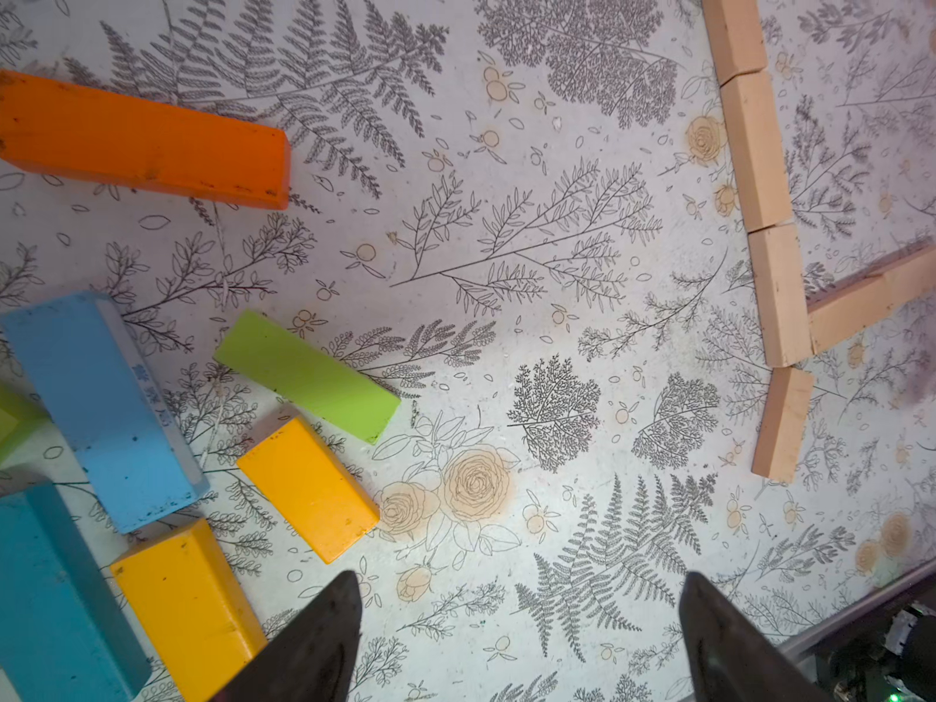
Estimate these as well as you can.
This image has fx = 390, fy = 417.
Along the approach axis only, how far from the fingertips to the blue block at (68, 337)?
2.9 inches

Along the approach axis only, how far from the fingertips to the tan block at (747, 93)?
9.2 inches

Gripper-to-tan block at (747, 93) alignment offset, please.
right: 5.6 inches; up: 4.7 inches

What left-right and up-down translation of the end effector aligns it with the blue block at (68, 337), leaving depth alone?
left: 6.7 inches; up: 1.2 inches

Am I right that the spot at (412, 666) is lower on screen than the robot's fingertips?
yes

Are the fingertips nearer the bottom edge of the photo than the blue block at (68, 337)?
yes

